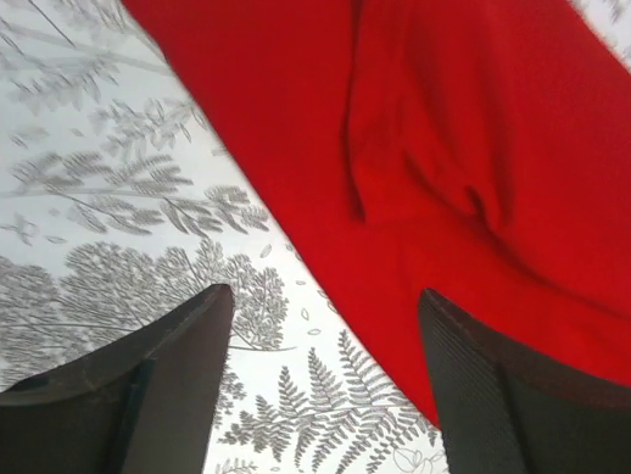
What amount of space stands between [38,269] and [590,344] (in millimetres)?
322

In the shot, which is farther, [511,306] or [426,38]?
[511,306]

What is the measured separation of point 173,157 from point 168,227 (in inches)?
1.24

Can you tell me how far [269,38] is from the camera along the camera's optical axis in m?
0.206

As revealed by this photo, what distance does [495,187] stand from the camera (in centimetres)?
25.0

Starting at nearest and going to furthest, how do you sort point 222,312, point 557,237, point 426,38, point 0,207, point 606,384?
point 606,384 → point 222,312 → point 0,207 → point 426,38 → point 557,237

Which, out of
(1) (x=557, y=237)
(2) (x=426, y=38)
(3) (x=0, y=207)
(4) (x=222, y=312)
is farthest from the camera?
(1) (x=557, y=237)

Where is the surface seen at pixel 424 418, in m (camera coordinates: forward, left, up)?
(0.299, -0.069, -0.115)

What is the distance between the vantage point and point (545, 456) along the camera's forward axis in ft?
0.204

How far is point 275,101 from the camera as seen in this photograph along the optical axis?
0.703ft

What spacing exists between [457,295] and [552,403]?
22.2 cm

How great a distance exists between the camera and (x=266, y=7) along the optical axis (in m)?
0.202

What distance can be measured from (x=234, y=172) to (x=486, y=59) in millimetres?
129

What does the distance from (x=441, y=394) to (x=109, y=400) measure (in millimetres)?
80

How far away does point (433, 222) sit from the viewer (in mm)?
255

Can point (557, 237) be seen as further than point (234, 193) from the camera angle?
Yes

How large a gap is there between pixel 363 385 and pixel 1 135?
0.216 m

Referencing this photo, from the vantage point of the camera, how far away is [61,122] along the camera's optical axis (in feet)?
0.634

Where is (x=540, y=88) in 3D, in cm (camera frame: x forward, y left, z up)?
(24.8, -11.9, 7.9)

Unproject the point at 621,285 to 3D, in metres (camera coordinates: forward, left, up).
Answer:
(0.294, -0.193, -0.031)

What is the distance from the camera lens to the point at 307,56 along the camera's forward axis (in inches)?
8.36

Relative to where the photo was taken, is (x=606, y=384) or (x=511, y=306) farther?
(x=511, y=306)

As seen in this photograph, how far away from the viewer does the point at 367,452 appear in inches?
11.51
